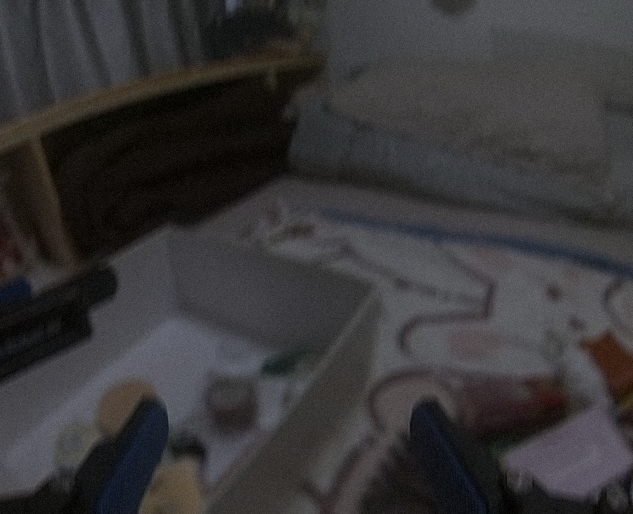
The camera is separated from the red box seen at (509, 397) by 26.6 centimetres.
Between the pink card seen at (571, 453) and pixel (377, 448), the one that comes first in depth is the pink card seen at (571, 453).
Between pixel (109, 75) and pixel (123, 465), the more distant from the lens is pixel (109, 75).
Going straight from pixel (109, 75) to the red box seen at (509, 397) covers 107.7 centimetres.
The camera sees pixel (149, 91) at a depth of 64.7 centimetres.
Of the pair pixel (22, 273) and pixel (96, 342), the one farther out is pixel (22, 273).
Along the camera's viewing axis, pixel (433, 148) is 77.6 centimetres out.
